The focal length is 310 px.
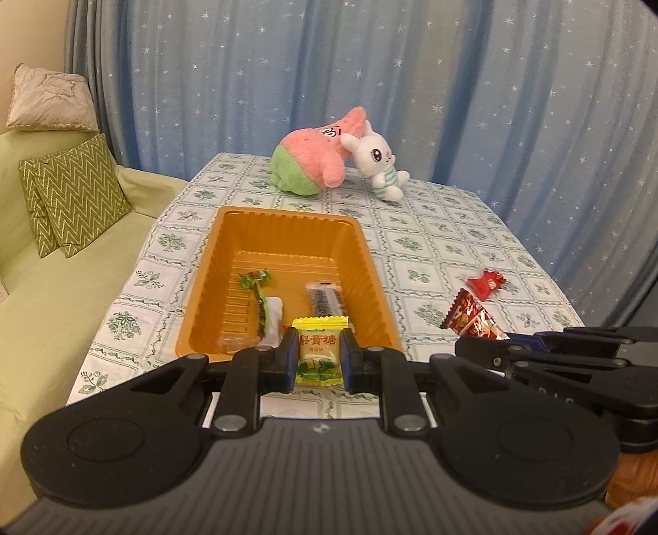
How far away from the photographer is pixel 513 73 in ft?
2.126

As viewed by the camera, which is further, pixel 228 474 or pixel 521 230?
pixel 521 230

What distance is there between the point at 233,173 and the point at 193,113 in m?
0.523

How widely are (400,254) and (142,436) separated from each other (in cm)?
51.1

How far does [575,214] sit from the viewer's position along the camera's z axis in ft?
2.550

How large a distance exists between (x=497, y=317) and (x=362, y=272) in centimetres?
24.8

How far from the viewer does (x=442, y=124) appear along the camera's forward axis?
75.7 centimetres

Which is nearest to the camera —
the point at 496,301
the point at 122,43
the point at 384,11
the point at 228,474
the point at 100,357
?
the point at 228,474

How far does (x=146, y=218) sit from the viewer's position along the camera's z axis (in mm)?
1082

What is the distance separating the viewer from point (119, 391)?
62 millimetres

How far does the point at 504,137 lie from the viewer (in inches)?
30.55

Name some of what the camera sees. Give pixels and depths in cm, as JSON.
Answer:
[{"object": "pink-green plush", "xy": [313, 159], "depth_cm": 58.4}, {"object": "yellow candy packet", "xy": [319, 348], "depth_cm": 14.1}, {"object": "white rabbit plush", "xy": [376, 159], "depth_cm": 62.6}, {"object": "orange tray", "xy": [288, 224], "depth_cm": 46.2}]

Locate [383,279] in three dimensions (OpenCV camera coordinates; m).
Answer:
(0.098, 0.030, 0.473)

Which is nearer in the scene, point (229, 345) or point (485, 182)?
point (229, 345)

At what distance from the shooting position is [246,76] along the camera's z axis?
2.818 ft

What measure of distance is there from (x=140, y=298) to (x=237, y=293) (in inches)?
5.31

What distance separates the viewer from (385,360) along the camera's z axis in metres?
0.095

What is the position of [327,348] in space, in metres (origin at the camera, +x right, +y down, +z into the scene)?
(0.003, 0.041, 0.141)
